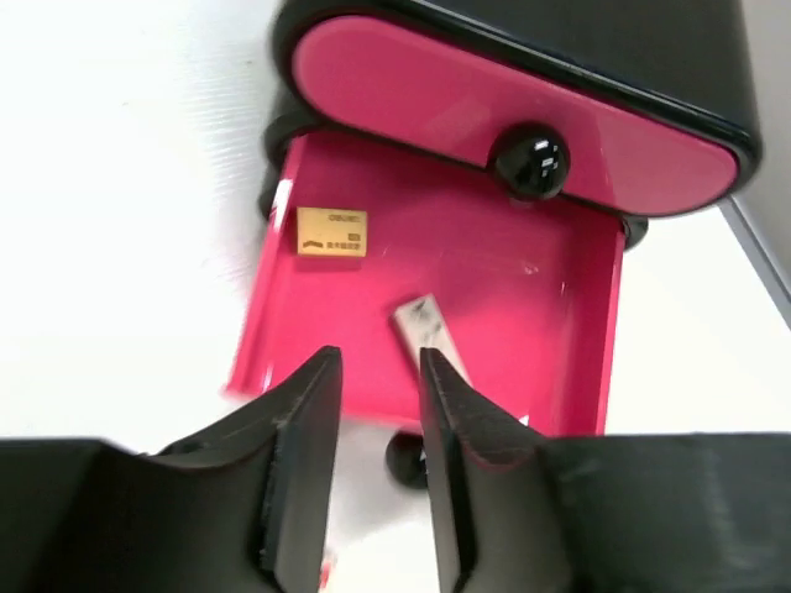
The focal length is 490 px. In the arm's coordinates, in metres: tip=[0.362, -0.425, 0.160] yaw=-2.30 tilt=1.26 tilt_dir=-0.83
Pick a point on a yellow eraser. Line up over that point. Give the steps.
Yellow eraser: pixel (331, 231)
Going straight down, the gripper lands at: (313, 414)
Error right in the image ~ -0.008 m, after correcting for the viewing angle (in raw pixels, the point is right of the landing spot)
Error up in the image ~ 0.072 m
Image right, in the arm's axes = (cos(yaw), sin(yaw)) = (cos(-2.30), sin(-2.30)) = (-0.666, -0.746)
Image up, in the arm's axes = (-sin(yaw), cos(yaw)) = (0.746, -0.666)
Move = error right * image right + error up * image up = -0.008 * (-0.666, -0.746) + 0.072 * (0.746, -0.666) = (0.059, -0.042) m
Target = tip + move = (0.362, -0.425) + (0.059, -0.042) = (0.421, -0.467) m
Distance to move = sqrt(0.059**2 + (-0.042)**2) = 0.072 m
Already lined up (within 0.02 m)? 0.072 >= 0.02, so no
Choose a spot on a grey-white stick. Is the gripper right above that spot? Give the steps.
Grey-white stick: pixel (427, 331)
Going straight down, the gripper lands at: (313, 414)
Error right in the image ~ 0.041 m
Error up in the image ~ 0.031 m
Image right, in the arm's axes = (cos(yaw), sin(yaw)) = (cos(-2.30), sin(-2.30)) = (-0.666, -0.746)
Image up, in the arm's axes = (-sin(yaw), cos(yaw)) = (0.746, -0.666)
Move = error right * image right + error up * image up = 0.041 * (-0.666, -0.746) + 0.031 * (0.746, -0.666) = (-0.004, -0.051) m
Target = tip + move = (0.362, -0.425) + (-0.004, -0.051) = (0.358, -0.476) m
Distance to move = sqrt((-0.004)**2 + (-0.051)**2) = 0.051 m
Lined up (within 0.02 m)? 0.051 >= 0.02, so no
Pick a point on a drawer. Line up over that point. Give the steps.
Drawer: pixel (519, 284)
Going straight down, the gripper lands at: (313, 414)
Error right in the image ~ 0.096 m
Error up in the image ~ 0.063 m
Image right, in the arm's axes = (cos(yaw), sin(yaw)) = (cos(-2.30), sin(-2.30)) = (-0.666, -0.746)
Image up, in the arm's axes = (-sin(yaw), cos(yaw)) = (0.746, -0.666)
Move = error right * image right + error up * image up = 0.096 * (-0.666, -0.746) + 0.063 * (0.746, -0.666) = (-0.017, -0.114) m
Target = tip + move = (0.362, -0.425) + (-0.017, -0.114) = (0.345, -0.539) m
Distance to move = sqrt((-0.017)**2 + (-0.114)**2) = 0.115 m
Already lined up (within 0.02 m)? 0.115 >= 0.02, so no
